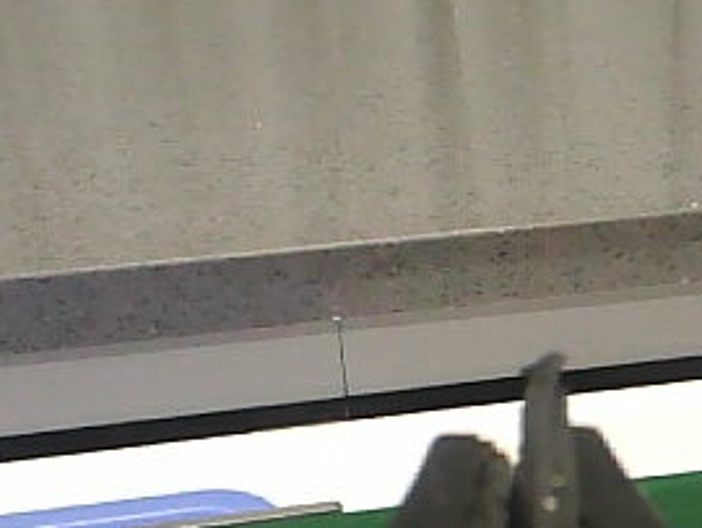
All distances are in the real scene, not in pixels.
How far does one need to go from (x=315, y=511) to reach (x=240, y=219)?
0.221m

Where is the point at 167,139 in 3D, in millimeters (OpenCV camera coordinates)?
(-106, -73, 763)

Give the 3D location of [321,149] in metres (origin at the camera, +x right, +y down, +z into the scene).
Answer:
(-0.017, -0.065, 0.727)

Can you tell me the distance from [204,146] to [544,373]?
633 millimetres

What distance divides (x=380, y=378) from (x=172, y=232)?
0.123 metres

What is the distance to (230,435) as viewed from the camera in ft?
2.105

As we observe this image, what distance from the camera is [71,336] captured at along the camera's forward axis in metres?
0.613

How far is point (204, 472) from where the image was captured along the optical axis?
61.1cm

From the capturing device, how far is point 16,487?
2.023 ft

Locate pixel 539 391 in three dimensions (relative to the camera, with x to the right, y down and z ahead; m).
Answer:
(0.018, 0.012, 0.124)

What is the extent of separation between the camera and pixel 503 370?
0.635 meters

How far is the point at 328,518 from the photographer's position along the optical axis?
0.449 metres

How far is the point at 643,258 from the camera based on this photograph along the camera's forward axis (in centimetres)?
60.7

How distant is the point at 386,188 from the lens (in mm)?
663

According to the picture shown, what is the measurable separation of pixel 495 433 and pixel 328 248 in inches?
4.72

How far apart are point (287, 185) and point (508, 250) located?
0.134 meters

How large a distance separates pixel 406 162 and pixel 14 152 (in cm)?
23.3

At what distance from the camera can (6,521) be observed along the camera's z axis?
1.741ft
